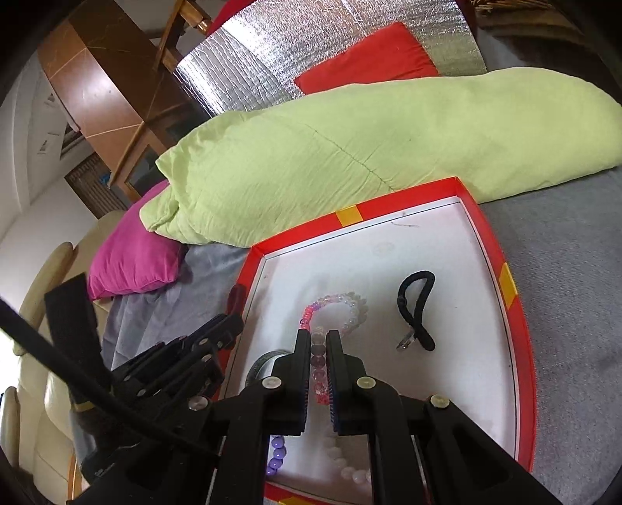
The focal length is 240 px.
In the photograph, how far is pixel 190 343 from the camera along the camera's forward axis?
168 mm

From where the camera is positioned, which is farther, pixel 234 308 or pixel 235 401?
pixel 234 308

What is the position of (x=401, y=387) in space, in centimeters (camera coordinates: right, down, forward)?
(5.6, 7.4, 13.7)

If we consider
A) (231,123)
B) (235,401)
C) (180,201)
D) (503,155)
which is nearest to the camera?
(235,401)

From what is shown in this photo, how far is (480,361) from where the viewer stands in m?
0.116

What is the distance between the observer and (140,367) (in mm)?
138

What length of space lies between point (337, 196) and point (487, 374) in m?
0.221

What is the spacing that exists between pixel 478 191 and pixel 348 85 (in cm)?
23.4

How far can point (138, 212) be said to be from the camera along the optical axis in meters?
0.491

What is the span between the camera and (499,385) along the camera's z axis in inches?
3.92

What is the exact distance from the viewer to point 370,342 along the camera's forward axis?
0.171m

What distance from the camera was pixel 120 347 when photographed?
0.438 meters

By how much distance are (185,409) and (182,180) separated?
37.6cm

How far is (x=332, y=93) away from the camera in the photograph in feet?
0.777

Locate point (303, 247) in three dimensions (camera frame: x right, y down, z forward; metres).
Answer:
(-0.015, -0.033, 0.295)

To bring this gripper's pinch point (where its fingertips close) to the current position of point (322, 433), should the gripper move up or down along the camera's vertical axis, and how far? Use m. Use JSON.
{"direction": "down", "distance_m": 0.078}

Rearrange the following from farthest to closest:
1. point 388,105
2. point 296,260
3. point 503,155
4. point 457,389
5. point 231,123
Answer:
1. point 231,123
2. point 296,260
3. point 388,105
4. point 503,155
5. point 457,389

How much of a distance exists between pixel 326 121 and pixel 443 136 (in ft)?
0.403

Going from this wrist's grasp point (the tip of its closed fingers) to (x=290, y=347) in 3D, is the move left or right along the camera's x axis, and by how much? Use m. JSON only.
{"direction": "left", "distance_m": 0.023}

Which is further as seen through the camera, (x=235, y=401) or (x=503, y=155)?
(x=503, y=155)

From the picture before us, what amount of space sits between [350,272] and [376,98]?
0.625 feet

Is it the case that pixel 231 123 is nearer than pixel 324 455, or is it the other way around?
pixel 324 455

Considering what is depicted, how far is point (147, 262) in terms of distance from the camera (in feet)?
1.403

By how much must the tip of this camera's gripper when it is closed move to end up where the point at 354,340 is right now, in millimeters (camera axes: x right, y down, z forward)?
(30, 15, 50)

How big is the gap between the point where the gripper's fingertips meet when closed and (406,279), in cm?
9.4

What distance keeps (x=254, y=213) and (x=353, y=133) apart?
0.158 m

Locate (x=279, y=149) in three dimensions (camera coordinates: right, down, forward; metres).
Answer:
(-0.040, -0.141, 0.242)
